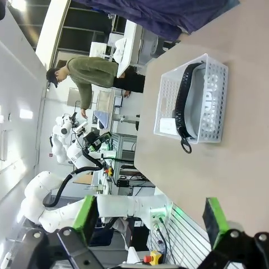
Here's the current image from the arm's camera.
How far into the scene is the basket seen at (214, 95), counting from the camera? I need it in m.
roughly 0.437 meters
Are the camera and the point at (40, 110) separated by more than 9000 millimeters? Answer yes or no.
no
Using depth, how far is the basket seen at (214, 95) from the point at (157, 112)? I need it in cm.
roughly 28.1 centimeters
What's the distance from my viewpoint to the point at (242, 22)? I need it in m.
roughly 0.393 meters
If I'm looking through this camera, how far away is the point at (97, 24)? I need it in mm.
roughly 5618 millimeters
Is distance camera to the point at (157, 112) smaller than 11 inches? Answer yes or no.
no
